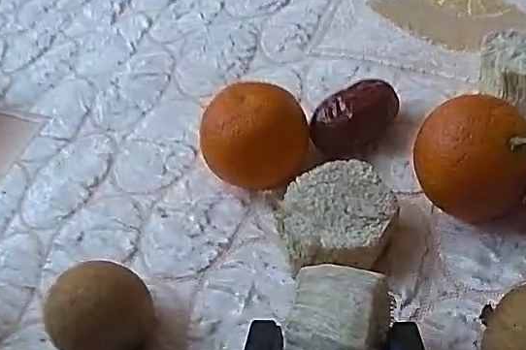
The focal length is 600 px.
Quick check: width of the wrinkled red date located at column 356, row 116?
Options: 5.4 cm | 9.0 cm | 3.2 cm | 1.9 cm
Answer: 1.9 cm
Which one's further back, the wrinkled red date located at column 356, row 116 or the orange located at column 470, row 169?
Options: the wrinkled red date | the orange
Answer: the wrinkled red date
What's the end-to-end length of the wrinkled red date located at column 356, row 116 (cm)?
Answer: 2.9 cm
